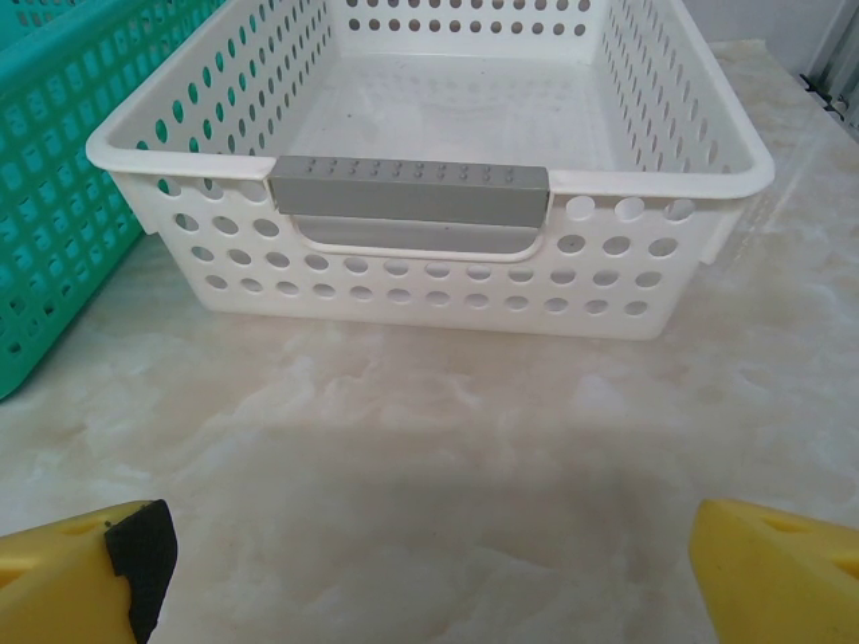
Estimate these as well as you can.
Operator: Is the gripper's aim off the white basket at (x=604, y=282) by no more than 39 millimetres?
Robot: no
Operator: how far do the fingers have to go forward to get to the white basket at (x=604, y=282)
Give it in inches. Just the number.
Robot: 4.1
